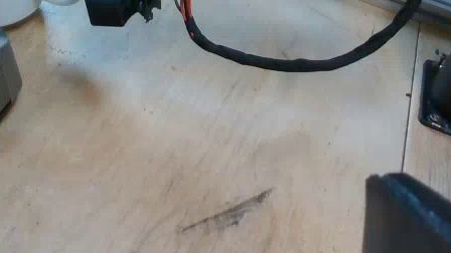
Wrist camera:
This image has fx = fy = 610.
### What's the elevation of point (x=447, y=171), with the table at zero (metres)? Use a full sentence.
Measured up from the table, point (x=447, y=171) is at 0.000 m.

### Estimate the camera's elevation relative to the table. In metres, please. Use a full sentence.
The lens's height over the table is 0.288 m.

